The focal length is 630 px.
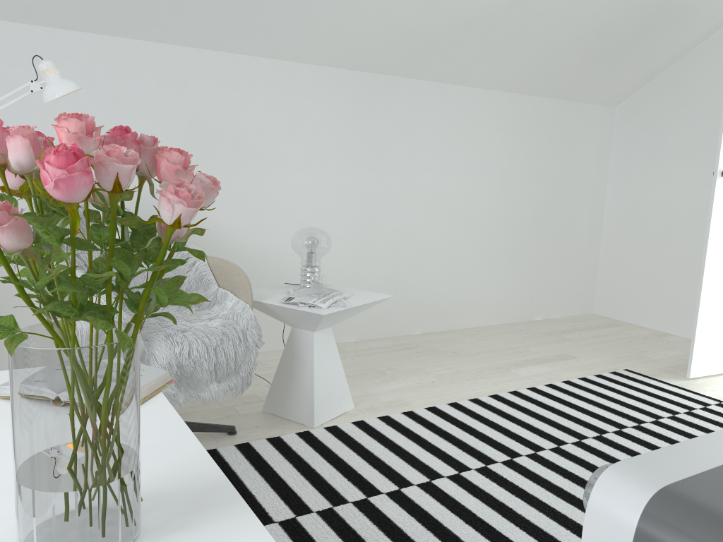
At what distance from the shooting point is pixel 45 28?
110 inches

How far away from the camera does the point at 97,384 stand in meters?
0.80

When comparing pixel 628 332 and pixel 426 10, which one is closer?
pixel 426 10

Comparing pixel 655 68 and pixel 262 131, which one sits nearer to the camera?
pixel 262 131

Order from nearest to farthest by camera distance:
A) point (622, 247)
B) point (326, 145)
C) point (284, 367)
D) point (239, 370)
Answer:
point (239, 370)
point (284, 367)
point (326, 145)
point (622, 247)

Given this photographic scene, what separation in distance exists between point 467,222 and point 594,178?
1278 millimetres

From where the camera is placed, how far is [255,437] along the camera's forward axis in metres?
2.46

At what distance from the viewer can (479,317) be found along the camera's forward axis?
14.5 feet

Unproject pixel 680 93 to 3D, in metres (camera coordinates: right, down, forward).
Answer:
(2.22, -1.24, 4.37)

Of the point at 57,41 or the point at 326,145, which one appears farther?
the point at 326,145

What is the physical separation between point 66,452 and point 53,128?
2.48 m

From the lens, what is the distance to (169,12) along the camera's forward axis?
113 inches

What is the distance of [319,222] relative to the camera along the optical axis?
365cm

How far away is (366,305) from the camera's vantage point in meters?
2.63

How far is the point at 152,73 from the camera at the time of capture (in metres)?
3.05

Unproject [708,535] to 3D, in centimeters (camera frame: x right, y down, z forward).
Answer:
(22, 17, 39)

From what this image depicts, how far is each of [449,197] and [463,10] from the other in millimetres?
1194

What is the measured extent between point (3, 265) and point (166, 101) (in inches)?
101

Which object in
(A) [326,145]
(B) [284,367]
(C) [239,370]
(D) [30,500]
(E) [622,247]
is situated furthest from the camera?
(E) [622,247]

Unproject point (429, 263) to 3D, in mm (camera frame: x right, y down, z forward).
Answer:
(449, -49, 4123)

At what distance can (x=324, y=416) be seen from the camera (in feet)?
8.62

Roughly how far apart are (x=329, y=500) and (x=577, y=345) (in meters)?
2.55

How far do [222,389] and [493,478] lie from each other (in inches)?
40.1
